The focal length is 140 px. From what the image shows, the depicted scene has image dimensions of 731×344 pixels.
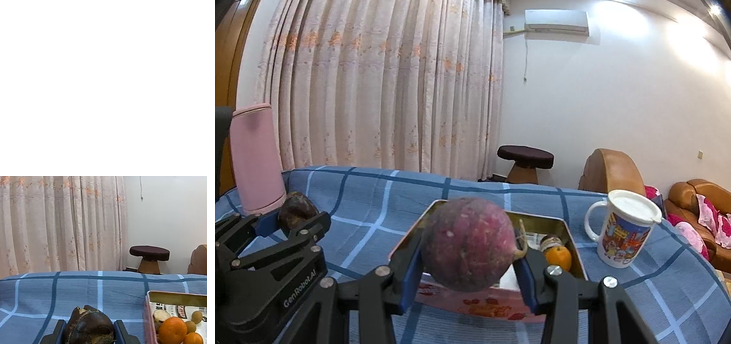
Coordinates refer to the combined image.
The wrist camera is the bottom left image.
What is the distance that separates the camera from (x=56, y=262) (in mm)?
1293

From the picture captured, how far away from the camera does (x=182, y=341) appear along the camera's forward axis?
0.538 feet

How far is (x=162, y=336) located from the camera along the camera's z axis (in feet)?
0.569

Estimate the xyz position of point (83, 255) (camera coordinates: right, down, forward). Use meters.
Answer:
(-0.217, -0.048, 1.535)

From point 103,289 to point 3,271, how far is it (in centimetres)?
88.9

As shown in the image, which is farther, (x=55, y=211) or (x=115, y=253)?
(x=115, y=253)

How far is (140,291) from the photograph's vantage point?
0.296 metres

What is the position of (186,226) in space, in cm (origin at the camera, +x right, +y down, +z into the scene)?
(140.2, -63.4, 206.0)

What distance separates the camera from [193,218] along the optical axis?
195.2cm

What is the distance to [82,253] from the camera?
1519mm

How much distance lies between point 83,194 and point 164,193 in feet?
4.840

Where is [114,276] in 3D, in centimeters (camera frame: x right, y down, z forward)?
(2.6, 3.7, 32.2)

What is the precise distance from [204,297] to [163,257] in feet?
5.784

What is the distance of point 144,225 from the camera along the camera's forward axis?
2433 mm

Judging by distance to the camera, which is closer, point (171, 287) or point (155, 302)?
point (155, 302)

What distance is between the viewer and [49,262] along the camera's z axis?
1184mm

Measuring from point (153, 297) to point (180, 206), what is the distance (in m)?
2.354

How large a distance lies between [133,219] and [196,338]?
252.1 centimetres

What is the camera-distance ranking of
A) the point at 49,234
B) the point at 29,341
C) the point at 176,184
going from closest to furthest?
the point at 29,341, the point at 49,234, the point at 176,184

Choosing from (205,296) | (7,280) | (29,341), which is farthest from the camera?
(7,280)

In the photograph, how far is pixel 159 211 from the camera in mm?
2237

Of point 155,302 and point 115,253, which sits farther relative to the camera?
point 115,253

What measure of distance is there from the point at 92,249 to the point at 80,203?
58.8 cm
